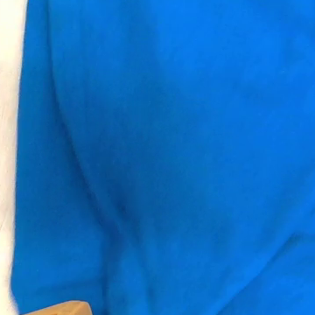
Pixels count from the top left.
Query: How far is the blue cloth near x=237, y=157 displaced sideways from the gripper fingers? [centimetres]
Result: For the blue cloth near x=237, y=157: 1.7 cm to the right.
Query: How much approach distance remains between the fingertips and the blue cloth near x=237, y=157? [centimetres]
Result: About 13.1 cm, forward only.
